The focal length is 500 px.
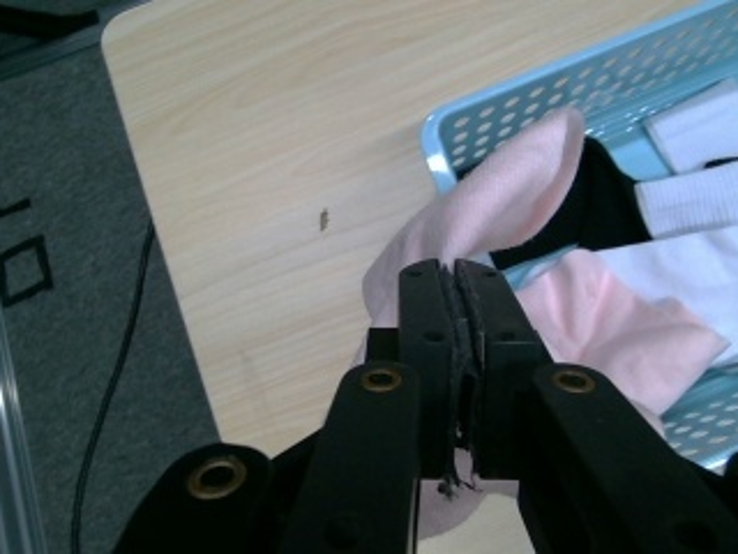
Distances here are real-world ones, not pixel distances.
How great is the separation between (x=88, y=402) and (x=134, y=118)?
80.5cm

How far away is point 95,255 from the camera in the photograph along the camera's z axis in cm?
105.2

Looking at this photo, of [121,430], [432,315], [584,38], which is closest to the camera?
[432,315]

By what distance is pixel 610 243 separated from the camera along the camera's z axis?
304mm

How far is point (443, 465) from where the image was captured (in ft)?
0.270

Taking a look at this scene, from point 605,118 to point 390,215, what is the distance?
0.521ft

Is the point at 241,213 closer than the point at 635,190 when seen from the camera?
No

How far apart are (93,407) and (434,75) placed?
947mm

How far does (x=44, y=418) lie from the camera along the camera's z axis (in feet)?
3.296

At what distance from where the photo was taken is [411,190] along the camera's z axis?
341 mm

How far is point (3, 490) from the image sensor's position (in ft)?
3.219

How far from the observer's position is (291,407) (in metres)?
0.323

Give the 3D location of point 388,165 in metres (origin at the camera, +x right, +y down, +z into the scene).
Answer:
(0.014, -0.077, 0.346)

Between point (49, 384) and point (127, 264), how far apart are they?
10.79 inches

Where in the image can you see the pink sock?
[492, 208]

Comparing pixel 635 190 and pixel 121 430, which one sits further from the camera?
pixel 121 430

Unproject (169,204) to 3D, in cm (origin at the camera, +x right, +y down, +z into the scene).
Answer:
(-13.9, -5.1, 36.1)

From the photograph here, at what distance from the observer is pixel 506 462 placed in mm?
79
